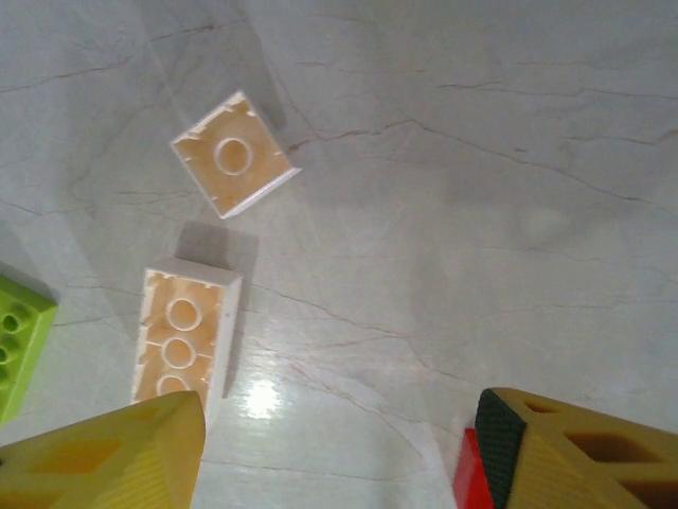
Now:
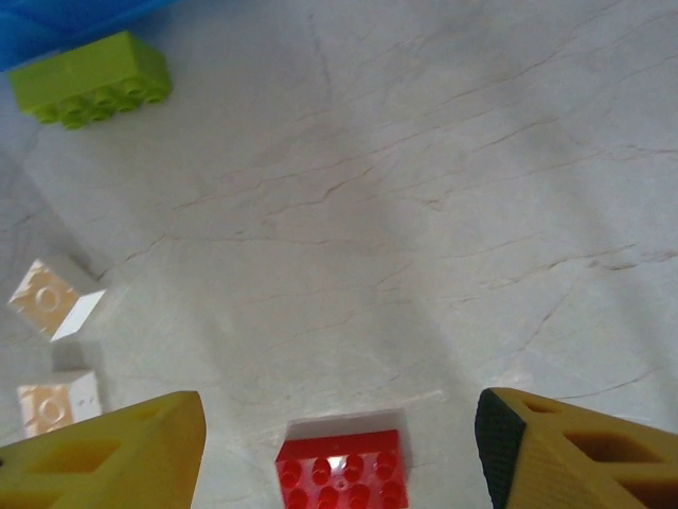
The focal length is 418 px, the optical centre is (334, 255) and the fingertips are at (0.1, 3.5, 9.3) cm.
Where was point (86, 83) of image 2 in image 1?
out of view
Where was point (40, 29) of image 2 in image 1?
out of view
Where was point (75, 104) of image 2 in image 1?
out of view
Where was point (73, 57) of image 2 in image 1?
out of view
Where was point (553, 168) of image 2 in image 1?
out of view
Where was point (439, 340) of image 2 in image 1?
out of view
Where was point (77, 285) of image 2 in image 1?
[284, 151]
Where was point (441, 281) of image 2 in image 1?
out of view
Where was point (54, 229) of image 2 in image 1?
[245, 57]
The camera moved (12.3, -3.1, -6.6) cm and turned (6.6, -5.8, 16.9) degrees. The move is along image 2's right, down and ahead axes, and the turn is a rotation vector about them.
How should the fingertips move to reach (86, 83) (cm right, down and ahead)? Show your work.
Match in image 1: out of view, so can't triangulate
Estimated depth ≈ 18.8 cm
Right of the camera ≈ -11.3 cm
Down from the camera ≈ -7.9 cm
Offset = (right, down, depth) - fingertips = (-11.3, -7.9, 18.8) - (0.1, 3.5, 9.3) = (-11.4, -11.4, 9.5) cm
Would the fingertips close on that exact spot? no
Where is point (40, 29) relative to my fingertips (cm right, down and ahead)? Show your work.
Match in image 1: out of view, so can't triangulate
Estimated depth ≈ 17.9 cm
Right of the camera ≈ -12.7 cm
Down from the camera ≈ -9.8 cm
Offset = (right, down, depth) - fingertips = (-12.7, -9.8, 17.9) - (0.1, 3.5, 9.3) = (-12.8, -13.3, 8.6) cm
Would the fingertips close on that exact spot? no
